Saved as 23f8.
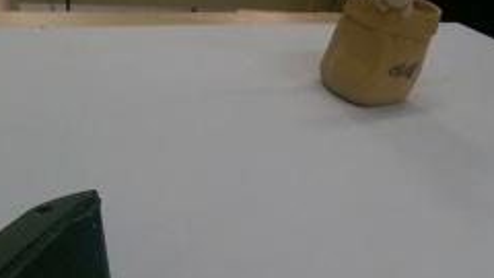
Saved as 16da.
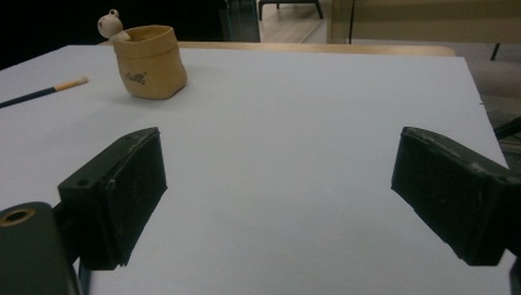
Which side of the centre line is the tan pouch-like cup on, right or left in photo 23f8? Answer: right
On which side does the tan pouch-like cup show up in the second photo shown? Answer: left
